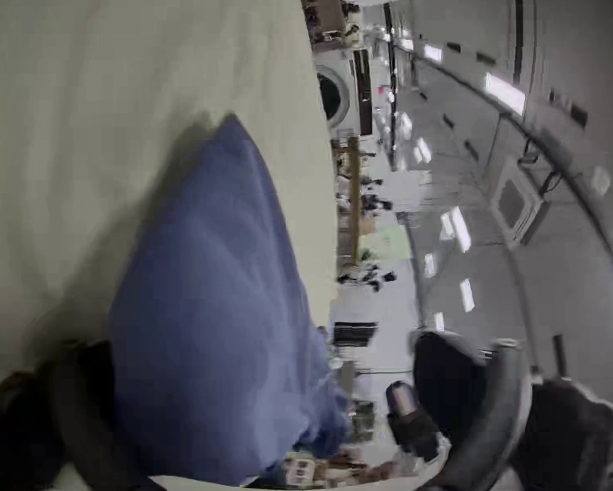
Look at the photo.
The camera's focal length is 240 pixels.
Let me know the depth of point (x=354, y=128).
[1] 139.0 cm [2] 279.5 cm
[1] 139.0 cm
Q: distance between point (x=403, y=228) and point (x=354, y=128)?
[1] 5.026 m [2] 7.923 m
[1] 5.026 m
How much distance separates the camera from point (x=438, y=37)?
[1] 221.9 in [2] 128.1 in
[1] 221.9 in
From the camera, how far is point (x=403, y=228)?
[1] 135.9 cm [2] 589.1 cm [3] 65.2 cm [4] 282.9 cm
[2] 589.1 cm
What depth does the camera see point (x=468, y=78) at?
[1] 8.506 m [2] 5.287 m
[2] 5.287 m
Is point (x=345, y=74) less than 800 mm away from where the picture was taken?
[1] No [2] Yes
[1] No
